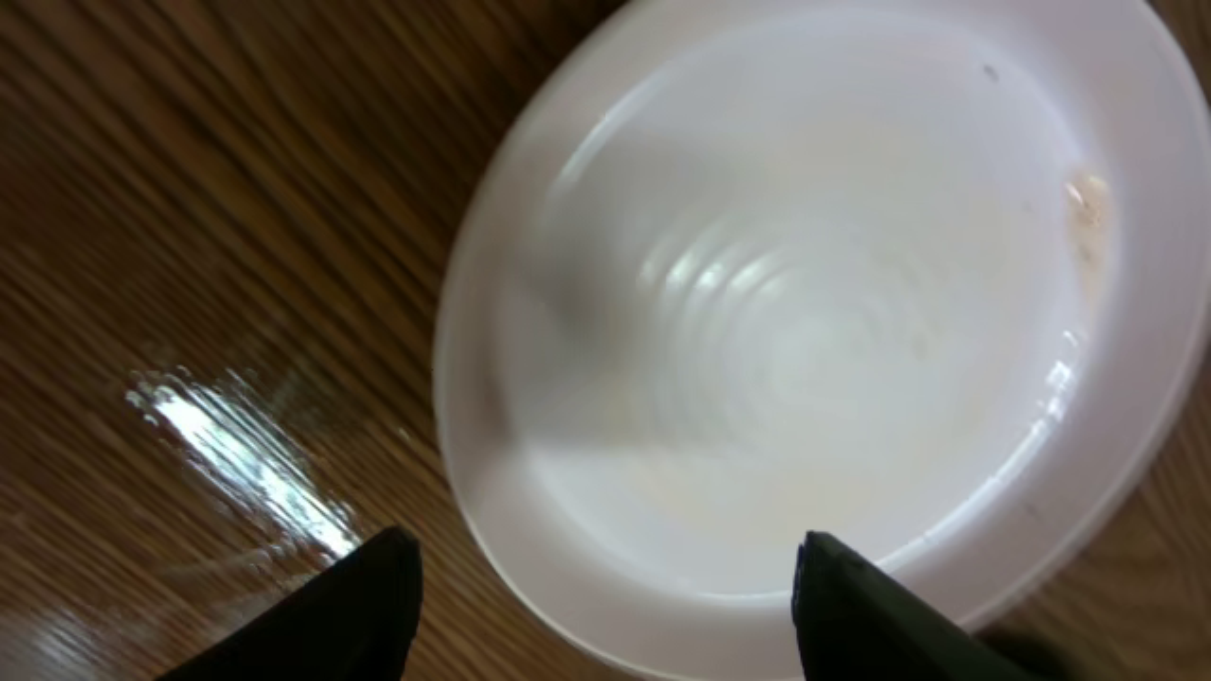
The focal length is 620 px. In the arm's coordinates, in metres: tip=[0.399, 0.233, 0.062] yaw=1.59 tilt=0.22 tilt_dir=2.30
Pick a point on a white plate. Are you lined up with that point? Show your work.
White plate: pixel (814, 322)
Going straight down, the gripper lands at: (562, 395)
Gap right in the image: about 0.066 m
Gap up in the image: about 0.018 m
Image right, in the arm's axes = (cos(yaw), sin(yaw)) = (cos(1.59), sin(1.59)) = (-0.019, 1.000)
Image up, in the arm's axes = (-sin(yaw), cos(yaw)) = (-1.000, -0.019)
Move = gap right * image right + gap up * image up = 0.066 * (-0.019, 1.000) + 0.018 * (-1.000, -0.019) = (-0.019, 0.066) m
New position = tip + move = (0.399, 0.233) + (-0.019, 0.066) = (0.380, 0.299) m
Distance to move = sqrt((-0.019)^2 + 0.066^2) = 0.069 m
Lined up (within 0.02 m)? 0.069 >= 0.02, so no
